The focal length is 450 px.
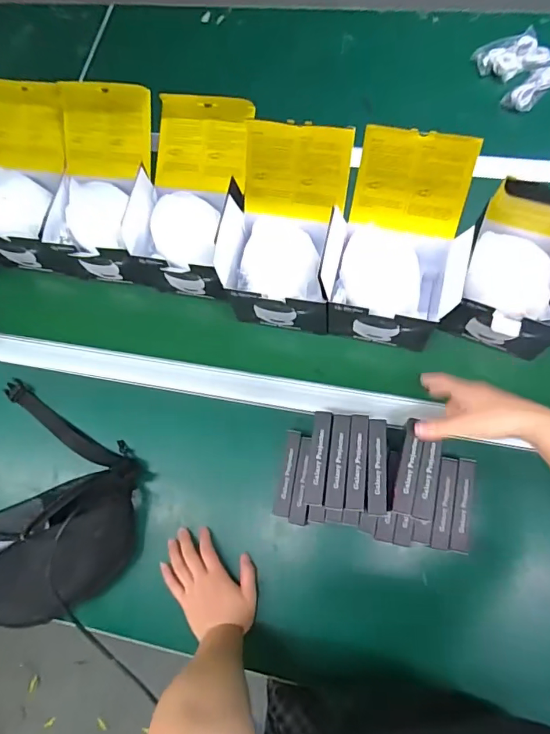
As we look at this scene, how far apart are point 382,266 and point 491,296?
0.149 m

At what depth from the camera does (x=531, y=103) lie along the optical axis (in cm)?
76.8

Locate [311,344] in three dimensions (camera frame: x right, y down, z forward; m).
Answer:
(0.074, -0.046, 0.913)

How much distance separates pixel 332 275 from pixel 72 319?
55.0 cm

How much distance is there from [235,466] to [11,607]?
1.126 ft

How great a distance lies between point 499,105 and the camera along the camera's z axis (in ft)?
2.560

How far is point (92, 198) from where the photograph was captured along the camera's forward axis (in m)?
0.707

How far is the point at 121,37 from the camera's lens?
0.905 metres

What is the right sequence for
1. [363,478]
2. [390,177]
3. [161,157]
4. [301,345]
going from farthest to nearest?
1. [301,345]
2. [161,157]
3. [390,177]
4. [363,478]

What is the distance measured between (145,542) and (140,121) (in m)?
0.614

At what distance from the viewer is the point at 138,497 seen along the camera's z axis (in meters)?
0.689

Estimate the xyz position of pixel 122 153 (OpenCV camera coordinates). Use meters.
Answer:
(-0.220, -0.309, 0.656)

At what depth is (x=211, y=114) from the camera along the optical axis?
25.43 inches

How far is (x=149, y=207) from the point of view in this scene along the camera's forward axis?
26.54 inches

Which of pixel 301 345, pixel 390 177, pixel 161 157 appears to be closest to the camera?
pixel 390 177

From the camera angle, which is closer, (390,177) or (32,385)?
(390,177)

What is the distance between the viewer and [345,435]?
1.824ft

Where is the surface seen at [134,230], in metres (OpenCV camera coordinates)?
(-0.203, -0.196, 0.654)

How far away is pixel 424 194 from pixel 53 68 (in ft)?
2.752

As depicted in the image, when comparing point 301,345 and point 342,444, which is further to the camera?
point 301,345

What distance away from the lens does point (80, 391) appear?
0.771 metres

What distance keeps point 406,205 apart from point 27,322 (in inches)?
27.52

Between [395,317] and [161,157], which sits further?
[161,157]
